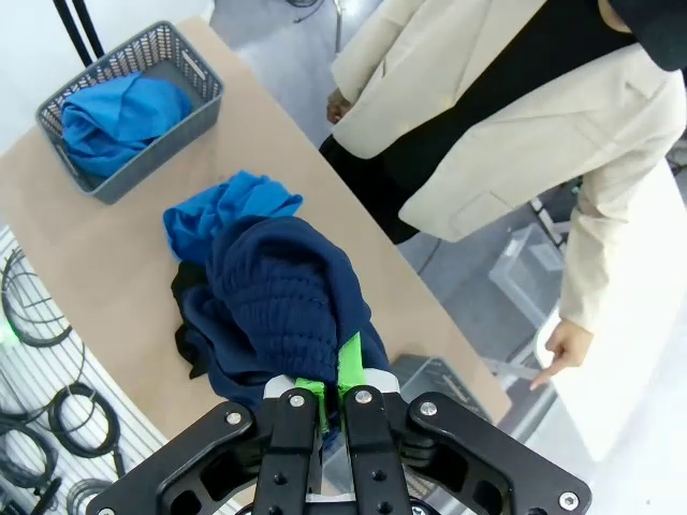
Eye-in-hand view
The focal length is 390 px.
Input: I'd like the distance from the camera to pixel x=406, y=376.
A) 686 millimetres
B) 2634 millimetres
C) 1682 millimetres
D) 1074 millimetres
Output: A
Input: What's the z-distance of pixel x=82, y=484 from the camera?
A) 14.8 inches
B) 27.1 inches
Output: B
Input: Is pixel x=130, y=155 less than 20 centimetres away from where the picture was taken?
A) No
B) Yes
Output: A
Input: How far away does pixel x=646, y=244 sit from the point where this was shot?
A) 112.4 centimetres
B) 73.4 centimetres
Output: A
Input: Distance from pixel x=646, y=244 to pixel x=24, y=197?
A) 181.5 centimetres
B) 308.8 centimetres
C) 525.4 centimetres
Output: A
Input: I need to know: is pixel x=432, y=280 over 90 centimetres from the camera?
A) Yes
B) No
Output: A
